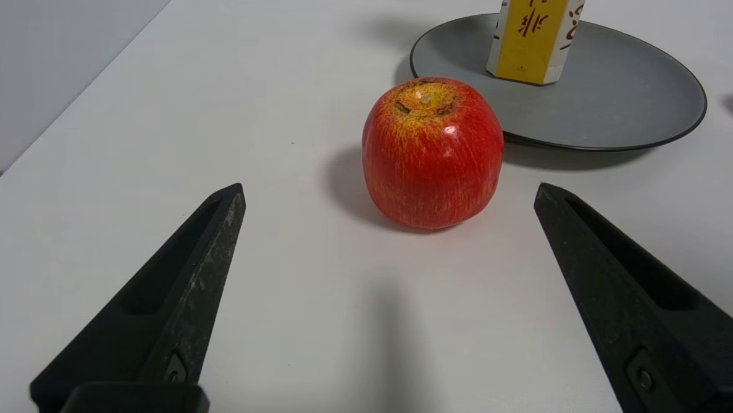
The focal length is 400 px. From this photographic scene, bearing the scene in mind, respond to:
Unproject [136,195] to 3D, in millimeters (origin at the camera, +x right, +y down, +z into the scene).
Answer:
(-147, -7, 249)

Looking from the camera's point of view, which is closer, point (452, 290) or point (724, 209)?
point (452, 290)

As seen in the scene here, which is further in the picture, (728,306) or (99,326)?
(728,306)

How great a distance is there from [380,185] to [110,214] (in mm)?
166

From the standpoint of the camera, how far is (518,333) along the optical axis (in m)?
0.189

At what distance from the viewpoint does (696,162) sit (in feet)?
0.902

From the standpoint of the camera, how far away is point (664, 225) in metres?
0.236

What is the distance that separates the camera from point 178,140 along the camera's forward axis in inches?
11.31

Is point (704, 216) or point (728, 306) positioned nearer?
point (728, 306)

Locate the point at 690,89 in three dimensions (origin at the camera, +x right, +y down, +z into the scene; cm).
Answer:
(24.5, -8.8, 30.5)

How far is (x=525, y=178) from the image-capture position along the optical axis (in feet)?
0.858

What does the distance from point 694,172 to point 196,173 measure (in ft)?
1.087

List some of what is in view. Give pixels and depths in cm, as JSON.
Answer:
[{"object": "red apple", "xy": [433, 154], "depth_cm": 18.8}, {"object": "plate", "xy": [617, 103], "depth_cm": 31.6}]

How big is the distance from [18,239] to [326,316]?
7.42 inches

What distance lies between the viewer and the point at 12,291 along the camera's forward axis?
0.200 metres

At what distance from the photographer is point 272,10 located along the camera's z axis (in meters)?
0.465

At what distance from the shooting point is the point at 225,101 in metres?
0.324

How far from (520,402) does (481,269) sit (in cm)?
6.6
